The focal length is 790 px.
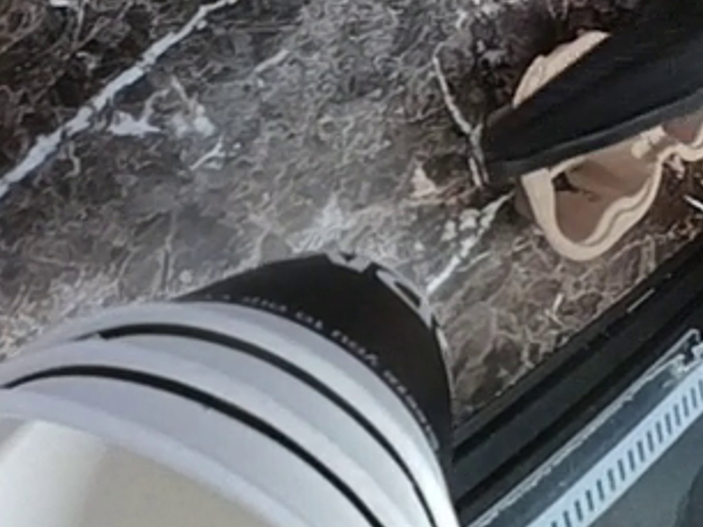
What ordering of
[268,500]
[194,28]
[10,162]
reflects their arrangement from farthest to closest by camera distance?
[194,28] → [10,162] → [268,500]

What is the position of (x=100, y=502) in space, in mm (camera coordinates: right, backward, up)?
(-46, -134, -43)

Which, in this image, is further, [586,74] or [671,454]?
[671,454]

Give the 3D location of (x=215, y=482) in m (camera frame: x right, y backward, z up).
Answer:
(-0.015, -0.081, -0.023)

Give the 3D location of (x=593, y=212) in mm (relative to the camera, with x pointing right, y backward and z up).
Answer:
(124, -394, 26)

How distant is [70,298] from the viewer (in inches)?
11.45

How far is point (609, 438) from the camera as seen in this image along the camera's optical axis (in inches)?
18.59

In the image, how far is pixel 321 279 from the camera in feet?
0.549

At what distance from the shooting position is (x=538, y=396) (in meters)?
0.436

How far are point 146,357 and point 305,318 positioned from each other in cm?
3.6

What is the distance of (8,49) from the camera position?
267 mm

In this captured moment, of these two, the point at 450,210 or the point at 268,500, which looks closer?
the point at 268,500

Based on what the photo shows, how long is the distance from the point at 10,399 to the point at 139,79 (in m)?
0.234

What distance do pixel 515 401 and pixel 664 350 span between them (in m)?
0.141

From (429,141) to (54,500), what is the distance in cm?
28.3

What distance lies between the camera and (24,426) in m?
0.113

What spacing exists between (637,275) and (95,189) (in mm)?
334

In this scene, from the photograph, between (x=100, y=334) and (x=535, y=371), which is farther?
(x=535, y=371)

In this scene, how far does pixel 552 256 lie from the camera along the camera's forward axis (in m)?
0.429

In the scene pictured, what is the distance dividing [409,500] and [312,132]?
0.255 meters

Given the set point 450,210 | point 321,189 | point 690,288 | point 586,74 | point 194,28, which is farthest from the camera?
point 690,288

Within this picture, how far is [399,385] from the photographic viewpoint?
13.1cm

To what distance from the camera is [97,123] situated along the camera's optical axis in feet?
0.950
